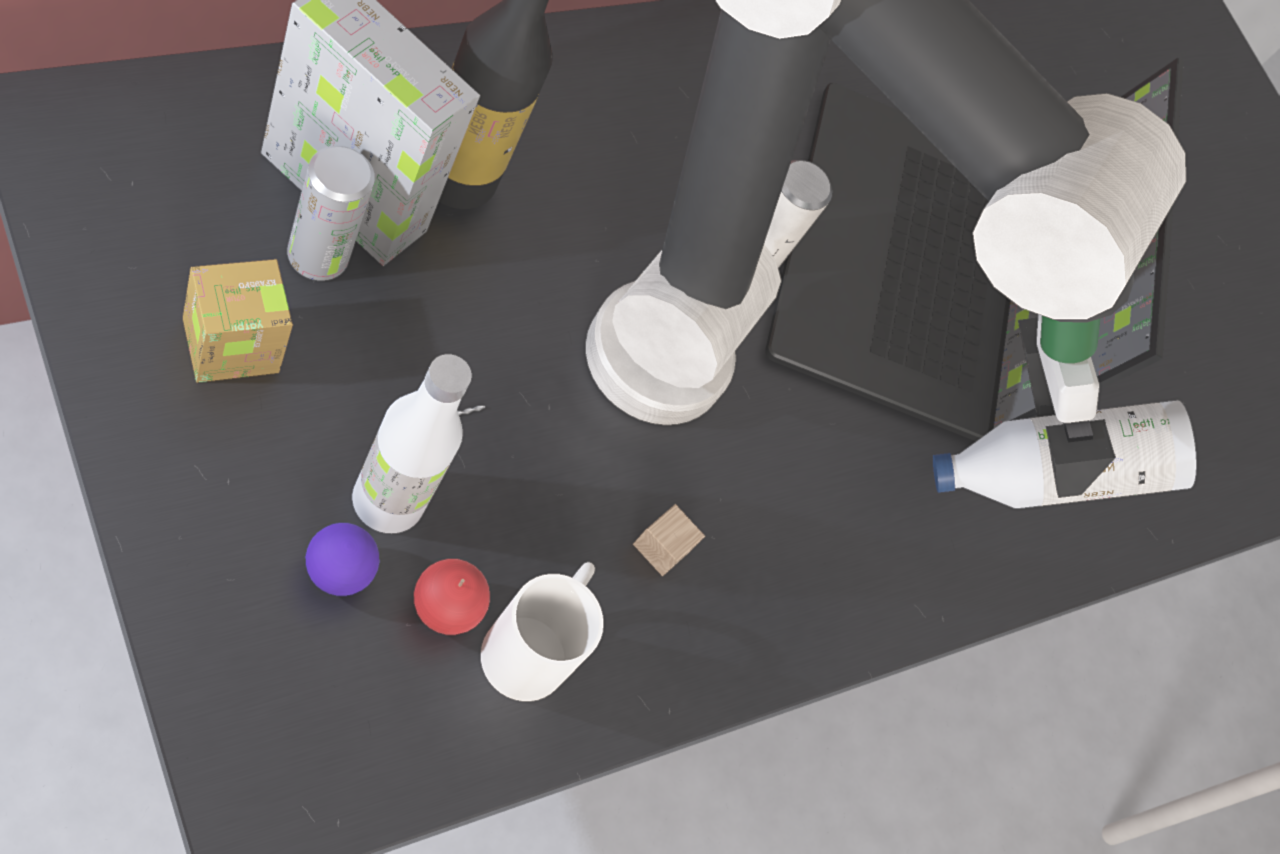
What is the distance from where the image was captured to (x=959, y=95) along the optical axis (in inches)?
39.37

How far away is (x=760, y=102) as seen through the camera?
1106 mm

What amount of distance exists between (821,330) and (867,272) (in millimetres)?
93

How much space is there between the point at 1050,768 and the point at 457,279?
1.220 metres

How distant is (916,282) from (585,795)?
78.8cm

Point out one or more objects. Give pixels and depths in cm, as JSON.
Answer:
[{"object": "box", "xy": [236, 320], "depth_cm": 123.6}]

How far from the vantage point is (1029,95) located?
100.1 centimetres

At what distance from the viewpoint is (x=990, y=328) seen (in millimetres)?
1582

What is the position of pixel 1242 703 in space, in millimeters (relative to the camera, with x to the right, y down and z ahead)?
(890, 409, 2341)

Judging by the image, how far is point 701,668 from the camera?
1.334 meters

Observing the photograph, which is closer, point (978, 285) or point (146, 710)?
point (146, 710)

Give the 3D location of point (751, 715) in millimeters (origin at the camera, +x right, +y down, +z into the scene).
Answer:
(94, 242, 1330)

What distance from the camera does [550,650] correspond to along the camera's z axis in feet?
4.239

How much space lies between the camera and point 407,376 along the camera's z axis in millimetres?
1361

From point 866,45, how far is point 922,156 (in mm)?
662

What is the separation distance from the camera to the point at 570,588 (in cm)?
122.9

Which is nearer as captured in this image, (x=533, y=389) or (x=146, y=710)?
(x=146, y=710)

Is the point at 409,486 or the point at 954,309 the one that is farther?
the point at 954,309
